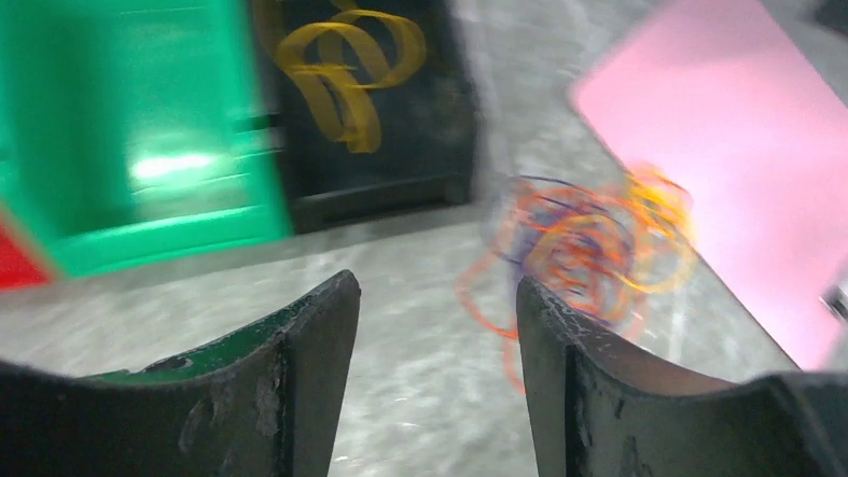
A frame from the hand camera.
For the pink clipboard at (x=709, y=103), the stationary target, which direction must the glossy black bin at (x=372, y=187) be moved horizontally in the image?
right
Where is the glossy black bin at (x=372, y=187) vertically in the frame compared to the pink clipboard at (x=709, y=103), up or down?
down
After a forward step of 500 mm, would the gripper's fingertips sit beyond the pink clipboard at (x=709, y=103)?
yes
